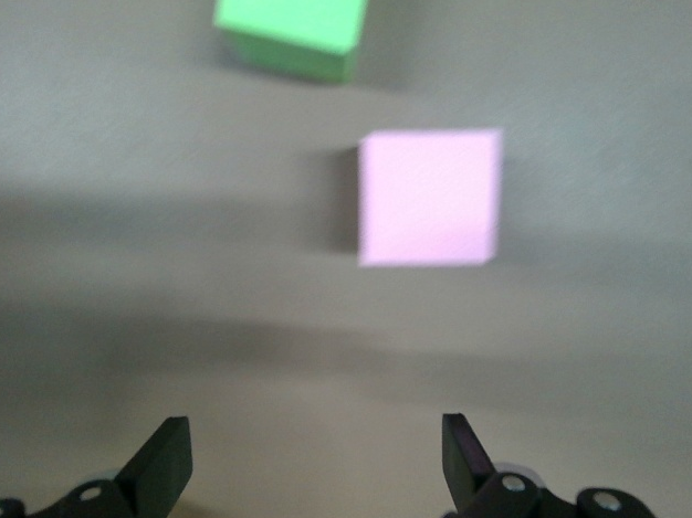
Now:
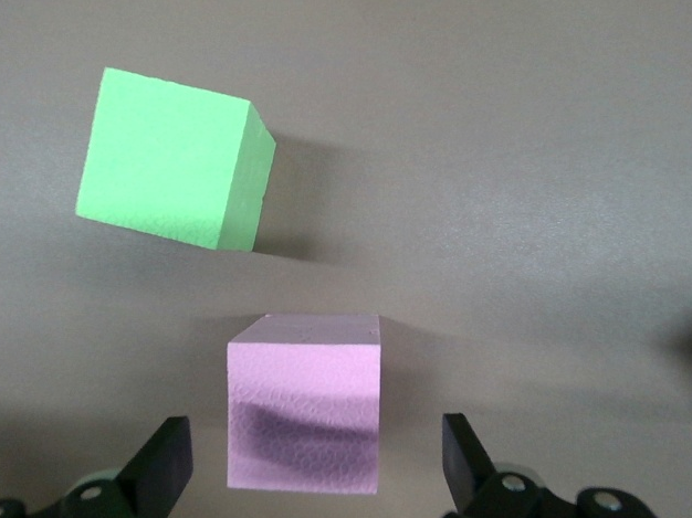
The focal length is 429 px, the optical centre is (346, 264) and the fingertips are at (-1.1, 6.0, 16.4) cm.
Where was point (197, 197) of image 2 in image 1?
[328, 14]
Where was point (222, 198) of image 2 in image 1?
[351, 15]
